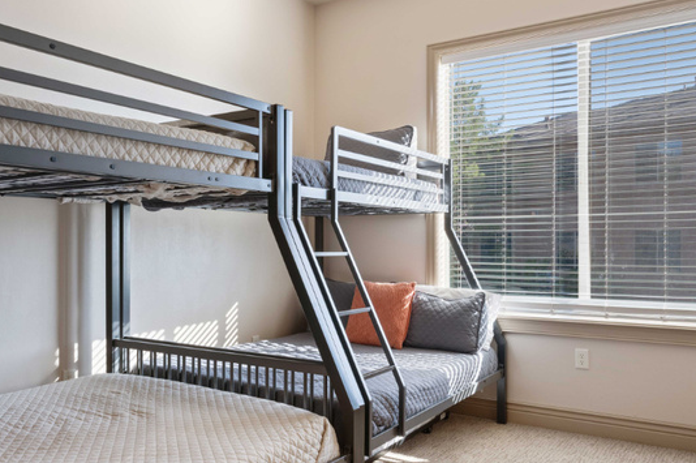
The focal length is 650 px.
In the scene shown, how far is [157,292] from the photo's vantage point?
10.8 ft

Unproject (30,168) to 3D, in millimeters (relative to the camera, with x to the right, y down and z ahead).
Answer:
(-787, -155, 1541)

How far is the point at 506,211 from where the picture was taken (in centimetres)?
406

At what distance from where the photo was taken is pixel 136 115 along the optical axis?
3.24 m

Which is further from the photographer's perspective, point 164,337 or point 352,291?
point 352,291

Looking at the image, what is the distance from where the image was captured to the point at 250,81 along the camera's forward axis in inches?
158

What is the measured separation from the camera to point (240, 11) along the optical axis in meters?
3.95

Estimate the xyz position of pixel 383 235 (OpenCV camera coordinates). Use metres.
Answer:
(0.22, 0.03, 4.38)

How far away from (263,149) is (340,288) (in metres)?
1.88

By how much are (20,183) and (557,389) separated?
3036 mm

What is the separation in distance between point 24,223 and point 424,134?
2.47 metres

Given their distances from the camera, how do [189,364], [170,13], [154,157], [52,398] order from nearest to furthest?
1. [154,157]
2. [52,398]
3. [189,364]
4. [170,13]

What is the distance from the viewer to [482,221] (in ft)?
13.6

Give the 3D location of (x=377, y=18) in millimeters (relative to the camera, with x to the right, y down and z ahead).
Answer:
(166, -1378, 4396)

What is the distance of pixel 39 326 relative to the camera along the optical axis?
2.72 meters

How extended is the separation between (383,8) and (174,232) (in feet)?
6.82

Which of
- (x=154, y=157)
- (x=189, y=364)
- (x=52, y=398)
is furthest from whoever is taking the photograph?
(x=189, y=364)

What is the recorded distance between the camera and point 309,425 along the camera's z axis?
2141 mm

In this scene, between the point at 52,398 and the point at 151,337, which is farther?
the point at 151,337

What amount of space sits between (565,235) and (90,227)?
2.58 metres

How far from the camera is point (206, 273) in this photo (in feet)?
11.9

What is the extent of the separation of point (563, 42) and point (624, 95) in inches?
17.7
